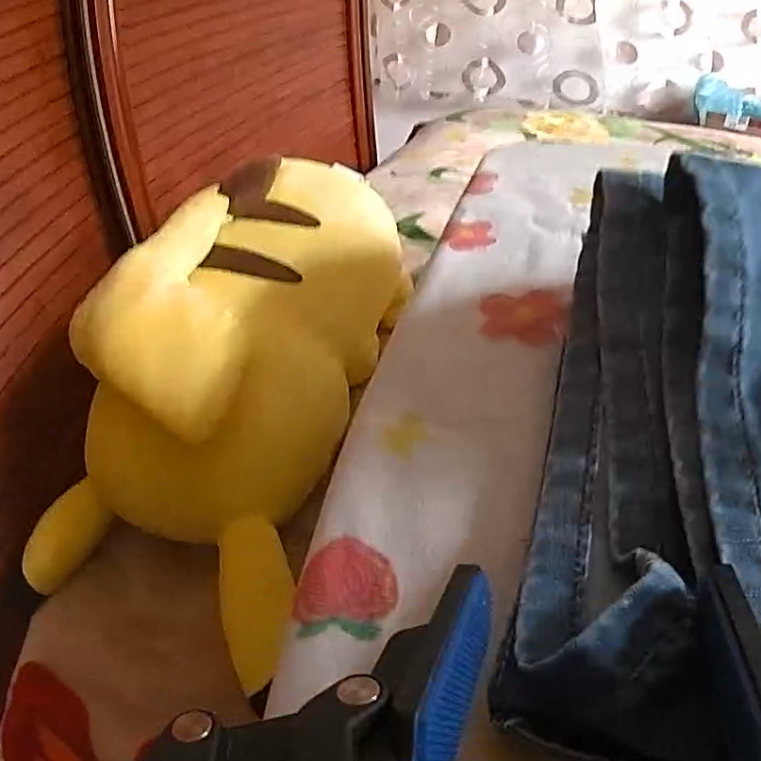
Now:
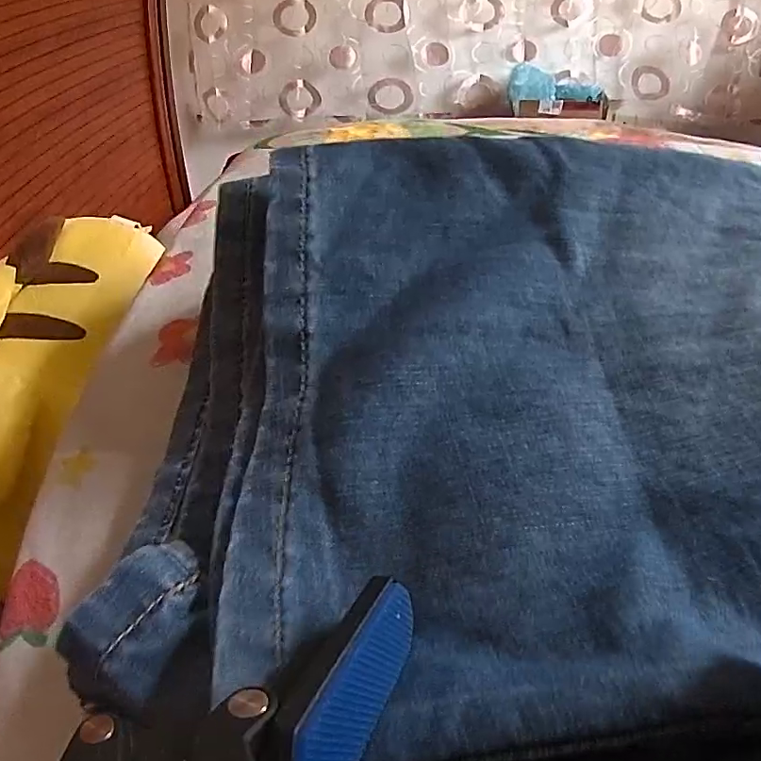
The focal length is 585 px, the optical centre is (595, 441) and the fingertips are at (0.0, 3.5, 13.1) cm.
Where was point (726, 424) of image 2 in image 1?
out of view
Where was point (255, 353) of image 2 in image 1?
[660, 354]
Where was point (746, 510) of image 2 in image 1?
out of view
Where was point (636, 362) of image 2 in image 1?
out of view
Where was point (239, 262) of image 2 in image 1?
[623, 254]
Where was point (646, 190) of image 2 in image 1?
out of view
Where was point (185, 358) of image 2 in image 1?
[530, 339]
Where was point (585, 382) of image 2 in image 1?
out of view
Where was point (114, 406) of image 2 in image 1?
[443, 376]
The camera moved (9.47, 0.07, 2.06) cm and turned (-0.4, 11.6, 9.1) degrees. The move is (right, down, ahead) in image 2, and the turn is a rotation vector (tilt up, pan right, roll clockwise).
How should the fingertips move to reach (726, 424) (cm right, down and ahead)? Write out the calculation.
Match in image 1: out of view, so can't triangulate
Depth by eye ≈ 16.8 cm
Right of the camera = (x − centre x) × depth ÷ focal length = (726 − 595) × 16.8 ÷ 585 = 3.8 cm
Down from the camera = (y − centre y) × depth ÷ focal length = (424 − 441) × 16.8 ÷ 585 = -0.5 cm
From the fingertips = (right, down, depth) − fingertips = (3.8, -0.5, 16.8) − (0.0, 3.5, 13.1) = (3.8, -4.0, 3.7) cm
Between the fingers? no
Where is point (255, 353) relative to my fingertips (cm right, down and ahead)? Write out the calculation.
Match in image 1: (660, 354)
Lens distortion: too large to triangulate
Depth by eye ≈ 16.3 cm
Right of the camera ≈ -10.9 cm
Down from the camera ≈ -2.8 cm
From the fingertips = (right, down, depth) − fingertips = (-10.9, -2.8, 16.3) − (0.0, 3.5, 13.1) = (-10.9, -6.3, 3.2) cm
Between the fingers? no
